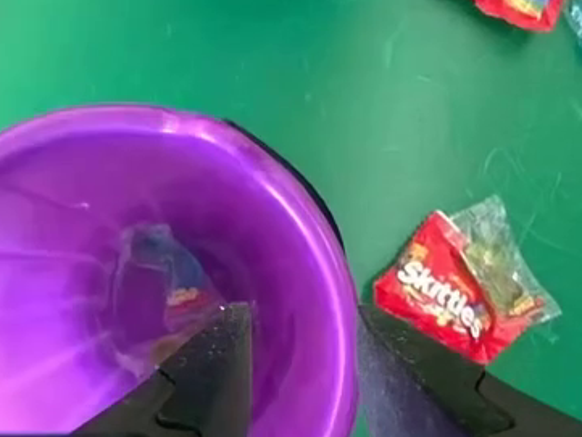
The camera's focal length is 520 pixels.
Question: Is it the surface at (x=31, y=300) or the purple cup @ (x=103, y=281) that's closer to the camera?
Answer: Should be the surface at (x=31, y=300).

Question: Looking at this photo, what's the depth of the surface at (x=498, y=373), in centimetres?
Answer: Somewhere near 31.1cm.

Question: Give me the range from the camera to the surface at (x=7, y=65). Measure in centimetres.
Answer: That's 30.4cm.

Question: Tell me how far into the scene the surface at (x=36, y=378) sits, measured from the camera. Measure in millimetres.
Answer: It's 240mm away.

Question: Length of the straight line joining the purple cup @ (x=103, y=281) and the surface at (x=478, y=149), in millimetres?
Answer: I'd say 230mm.

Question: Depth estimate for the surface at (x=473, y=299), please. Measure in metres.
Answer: 0.301m, roughly.

